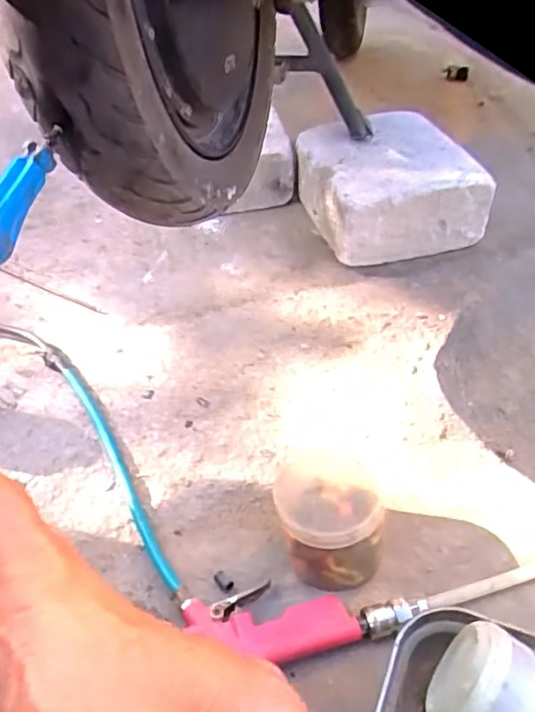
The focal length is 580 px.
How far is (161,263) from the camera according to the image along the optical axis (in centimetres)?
76.2

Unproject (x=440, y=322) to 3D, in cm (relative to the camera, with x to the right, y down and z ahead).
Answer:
(19.8, -3.9, 66.2)

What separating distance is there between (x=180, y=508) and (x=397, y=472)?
0.656 feet

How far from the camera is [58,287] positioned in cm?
74.6

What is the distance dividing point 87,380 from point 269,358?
19.6 cm

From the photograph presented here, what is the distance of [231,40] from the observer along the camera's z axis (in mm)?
493

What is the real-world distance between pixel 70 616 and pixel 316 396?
42.4cm

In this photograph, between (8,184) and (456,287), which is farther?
(456,287)

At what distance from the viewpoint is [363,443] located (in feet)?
1.824

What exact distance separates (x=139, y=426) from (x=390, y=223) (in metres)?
0.381

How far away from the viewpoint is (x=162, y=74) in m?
0.370

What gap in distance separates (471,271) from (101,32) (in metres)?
0.551

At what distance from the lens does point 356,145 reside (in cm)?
77.7

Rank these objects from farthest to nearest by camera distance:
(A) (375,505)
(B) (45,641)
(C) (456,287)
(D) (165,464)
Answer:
(C) (456,287)
(D) (165,464)
(A) (375,505)
(B) (45,641)

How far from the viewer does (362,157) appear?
75.7cm

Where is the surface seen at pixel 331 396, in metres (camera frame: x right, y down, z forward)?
(0.066, 0.042, 0.590)

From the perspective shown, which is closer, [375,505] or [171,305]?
[375,505]

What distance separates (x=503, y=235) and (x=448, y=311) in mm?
173

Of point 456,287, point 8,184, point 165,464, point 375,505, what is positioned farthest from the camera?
point 456,287

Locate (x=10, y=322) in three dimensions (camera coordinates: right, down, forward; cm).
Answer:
(-31.0, -4.1, 69.9)

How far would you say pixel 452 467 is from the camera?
0.534 metres

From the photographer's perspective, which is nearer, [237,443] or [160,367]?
[237,443]

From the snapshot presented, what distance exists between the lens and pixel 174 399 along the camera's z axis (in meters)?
0.598
